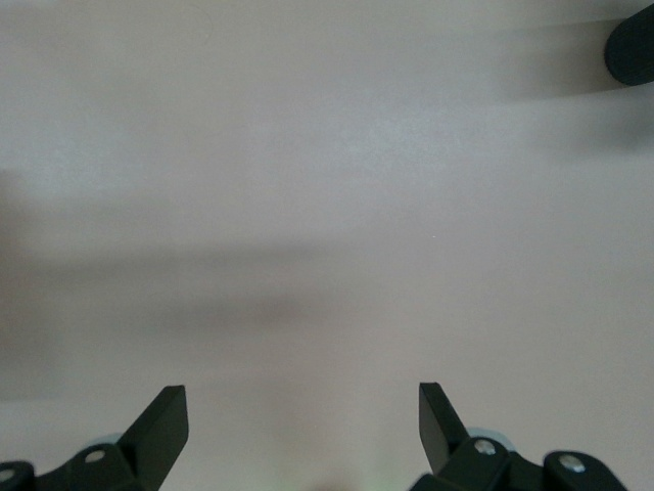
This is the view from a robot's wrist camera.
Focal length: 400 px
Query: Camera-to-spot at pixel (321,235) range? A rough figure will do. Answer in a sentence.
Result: That's 62 cm.
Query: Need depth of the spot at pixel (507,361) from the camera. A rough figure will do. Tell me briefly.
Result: 65 cm.
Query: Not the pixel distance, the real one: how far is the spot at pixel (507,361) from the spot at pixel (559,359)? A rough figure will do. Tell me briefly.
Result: ~9 cm
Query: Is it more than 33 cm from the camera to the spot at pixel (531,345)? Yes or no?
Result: Yes.
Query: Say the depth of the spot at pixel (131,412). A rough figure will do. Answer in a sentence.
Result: The spot at pixel (131,412) sits about 68 cm away.
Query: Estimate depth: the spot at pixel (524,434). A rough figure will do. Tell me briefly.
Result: Roughly 67 cm from the viewpoint.
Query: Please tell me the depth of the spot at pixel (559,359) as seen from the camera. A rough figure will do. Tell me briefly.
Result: 65 cm, roughly.
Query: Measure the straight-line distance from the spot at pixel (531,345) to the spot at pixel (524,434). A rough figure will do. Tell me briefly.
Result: About 16 cm apart.
